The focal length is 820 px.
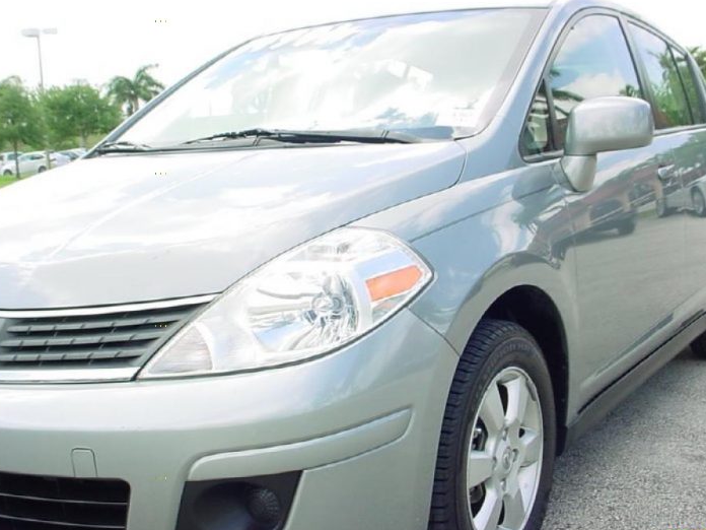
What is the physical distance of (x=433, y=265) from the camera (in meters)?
1.93

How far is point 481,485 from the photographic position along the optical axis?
2177 millimetres

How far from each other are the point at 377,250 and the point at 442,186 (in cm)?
35

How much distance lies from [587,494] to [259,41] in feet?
7.22

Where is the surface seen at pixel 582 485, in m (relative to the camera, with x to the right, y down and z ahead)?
(0.82, 0.79, 2.90)

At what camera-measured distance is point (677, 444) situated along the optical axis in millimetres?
3254

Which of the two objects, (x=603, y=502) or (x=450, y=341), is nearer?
(x=450, y=341)

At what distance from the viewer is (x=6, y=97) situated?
133 ft

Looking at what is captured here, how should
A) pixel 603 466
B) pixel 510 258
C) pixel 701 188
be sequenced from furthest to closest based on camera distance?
pixel 701 188 > pixel 603 466 > pixel 510 258

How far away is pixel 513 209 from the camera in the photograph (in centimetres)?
227

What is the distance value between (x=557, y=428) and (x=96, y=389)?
149 centimetres

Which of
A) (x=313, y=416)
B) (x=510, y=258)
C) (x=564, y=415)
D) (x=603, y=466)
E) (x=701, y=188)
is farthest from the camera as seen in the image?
(x=701, y=188)

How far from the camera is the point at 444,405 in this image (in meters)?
1.89

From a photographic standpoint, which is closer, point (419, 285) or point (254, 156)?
point (419, 285)

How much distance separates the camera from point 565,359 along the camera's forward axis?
98.9 inches

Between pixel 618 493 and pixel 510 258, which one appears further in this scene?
pixel 618 493

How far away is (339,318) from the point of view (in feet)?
5.78

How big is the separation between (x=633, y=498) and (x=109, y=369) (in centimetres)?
189

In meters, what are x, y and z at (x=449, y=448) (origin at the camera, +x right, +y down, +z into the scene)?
(0.23, 0.43, 1.90)

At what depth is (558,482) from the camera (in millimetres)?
2930

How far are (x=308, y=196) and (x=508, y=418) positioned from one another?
824mm

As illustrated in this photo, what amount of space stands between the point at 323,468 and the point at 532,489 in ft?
3.05

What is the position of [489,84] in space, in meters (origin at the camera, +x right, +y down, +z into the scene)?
(0.43, -0.57, 2.58)
